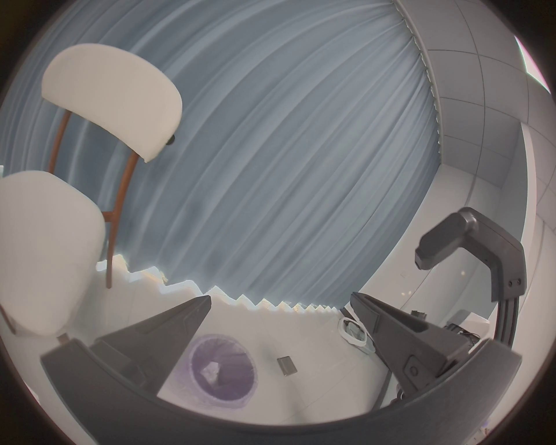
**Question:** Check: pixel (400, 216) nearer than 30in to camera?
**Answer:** nope

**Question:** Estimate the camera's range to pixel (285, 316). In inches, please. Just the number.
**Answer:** 44.6

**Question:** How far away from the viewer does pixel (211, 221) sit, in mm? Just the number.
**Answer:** 624

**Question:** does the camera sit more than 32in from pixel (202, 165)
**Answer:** nope

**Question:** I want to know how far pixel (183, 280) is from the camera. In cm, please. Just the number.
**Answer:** 73.0

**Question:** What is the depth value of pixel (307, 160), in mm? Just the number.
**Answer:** 652

